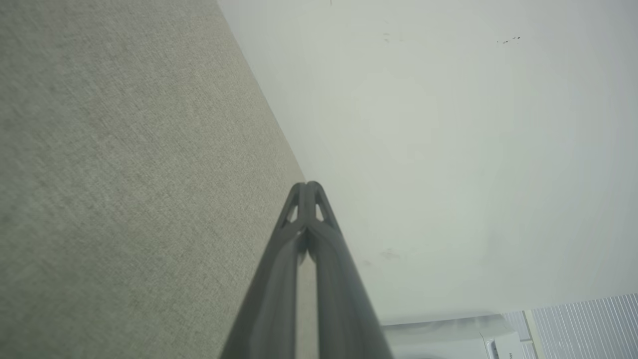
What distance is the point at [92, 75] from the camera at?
Its depth is about 0.149 meters.
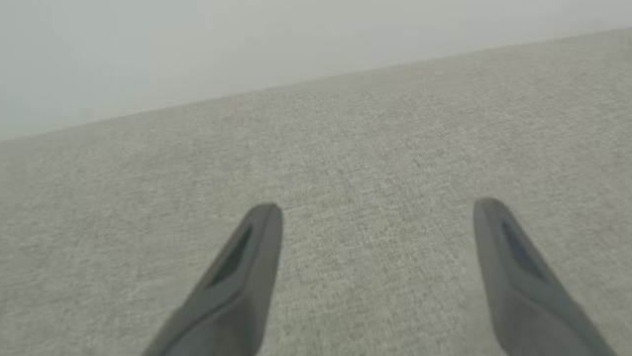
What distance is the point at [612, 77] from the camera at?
Its depth is about 0.262 meters.
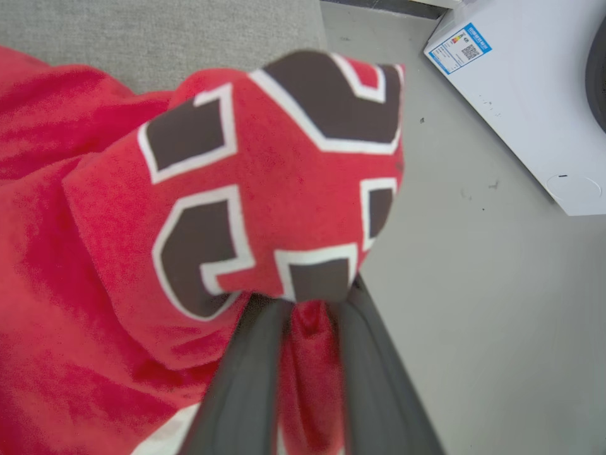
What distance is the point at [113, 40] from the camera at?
Its depth is about 0.137 meters.
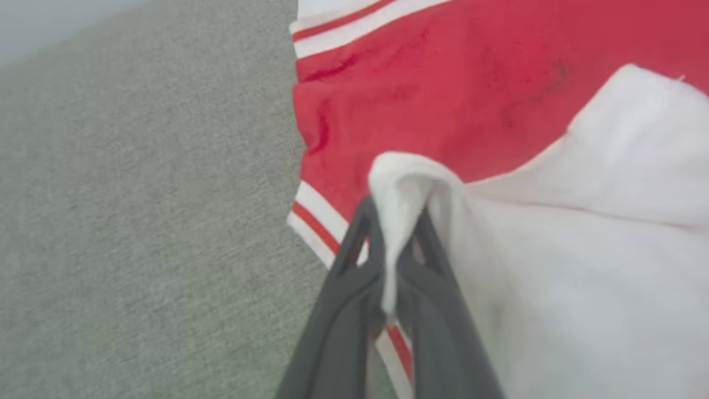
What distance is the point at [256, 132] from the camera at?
Its depth is about 0.190 meters.
